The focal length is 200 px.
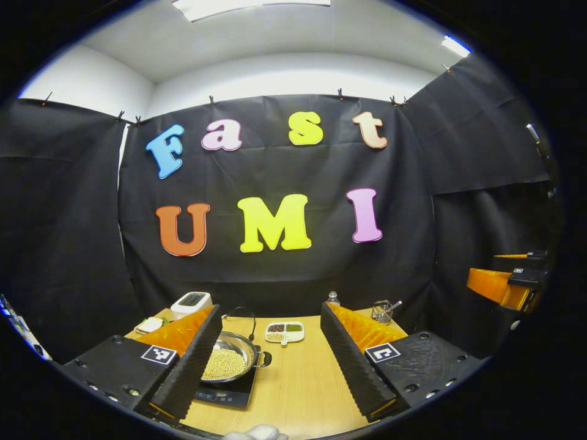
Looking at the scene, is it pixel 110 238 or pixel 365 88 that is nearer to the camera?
pixel 110 238

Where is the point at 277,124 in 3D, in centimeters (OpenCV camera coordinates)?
(-7.2, -58.3, 94.0)

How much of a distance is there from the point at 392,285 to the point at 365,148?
83.4 cm

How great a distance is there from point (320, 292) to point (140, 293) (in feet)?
3.32

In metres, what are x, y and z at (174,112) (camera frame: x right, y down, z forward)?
(-0.737, -0.801, 0.898)

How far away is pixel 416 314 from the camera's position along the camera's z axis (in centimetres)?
89.0

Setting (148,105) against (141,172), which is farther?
(148,105)

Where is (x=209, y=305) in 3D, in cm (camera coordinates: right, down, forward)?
(-35.8, 42.5, 72.0)

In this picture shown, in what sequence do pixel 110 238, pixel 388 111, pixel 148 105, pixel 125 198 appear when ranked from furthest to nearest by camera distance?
pixel 148 105, pixel 388 111, pixel 125 198, pixel 110 238

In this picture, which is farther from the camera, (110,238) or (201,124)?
(201,124)

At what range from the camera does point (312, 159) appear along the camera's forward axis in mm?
946

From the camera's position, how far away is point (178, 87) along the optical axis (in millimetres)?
1085

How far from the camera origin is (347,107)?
954 millimetres

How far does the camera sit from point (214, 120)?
91.7cm

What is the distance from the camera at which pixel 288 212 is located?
94.1cm

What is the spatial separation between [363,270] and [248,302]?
0.60 m

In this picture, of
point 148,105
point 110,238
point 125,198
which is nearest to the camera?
point 110,238

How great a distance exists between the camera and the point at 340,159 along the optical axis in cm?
94.8

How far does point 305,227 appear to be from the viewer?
93.7 centimetres

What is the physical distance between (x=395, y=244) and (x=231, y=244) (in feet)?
2.73

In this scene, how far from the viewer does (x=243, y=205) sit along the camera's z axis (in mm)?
929

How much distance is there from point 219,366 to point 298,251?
25.99 inches

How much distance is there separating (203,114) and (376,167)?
1038 mm
